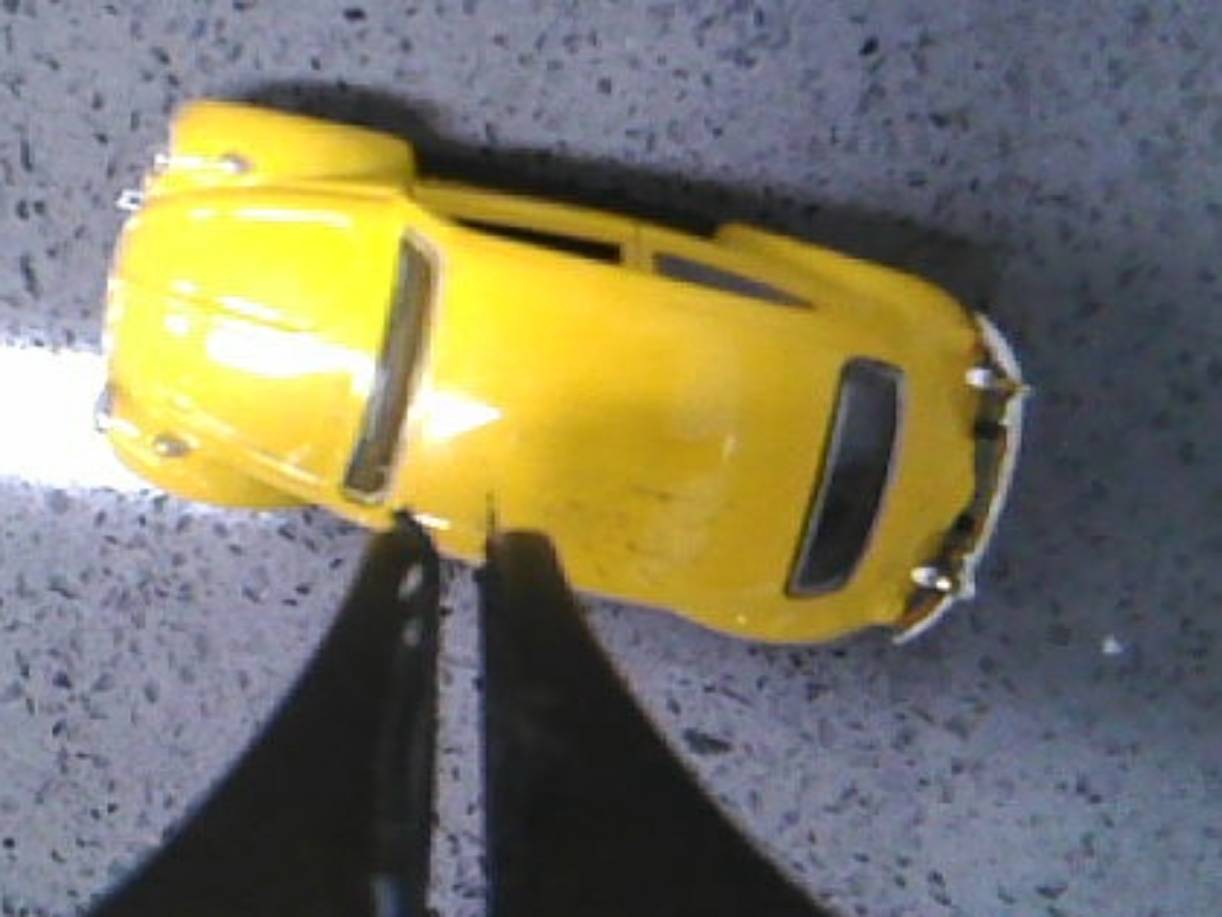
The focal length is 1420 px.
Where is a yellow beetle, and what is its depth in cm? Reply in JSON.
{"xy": [752, 426], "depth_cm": 14.9}
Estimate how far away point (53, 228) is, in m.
0.190
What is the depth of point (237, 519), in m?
0.191
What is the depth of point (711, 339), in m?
0.150
